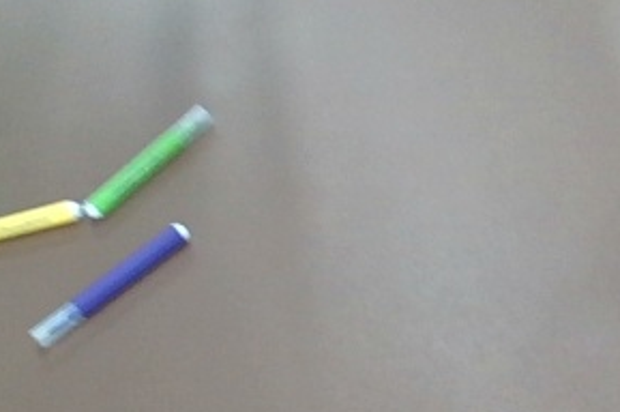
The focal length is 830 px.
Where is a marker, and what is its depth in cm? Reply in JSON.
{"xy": [172, 239], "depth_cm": 61.1}
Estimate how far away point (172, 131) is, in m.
0.70
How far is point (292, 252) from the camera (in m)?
0.59
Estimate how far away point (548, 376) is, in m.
0.49
